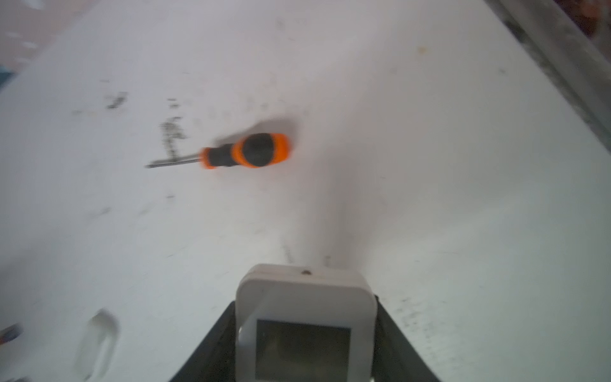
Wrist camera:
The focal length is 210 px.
how far is the surface at (x=171, y=366) from the surface at (x=284, y=190) in real life
Answer: 183 mm
Tell me the distance between the camera and the surface at (x=478, y=269).
Answer: 143 mm
What is the Euclidean distance between the surface at (x=132, y=96) and the surface at (x=478, y=269)?
Answer: 357 mm
Based on this photo, what's the distance between the surface at (x=278, y=332) and the surface at (x=173, y=235)?
Answer: 180 mm
Tell me by how much the surface at (x=132, y=96) is farther from the camera than the surface at (x=278, y=332).
Answer: 167 mm
How far does the surface at (x=173, y=235) lie from the point of view of this shot?
Answer: 209 mm
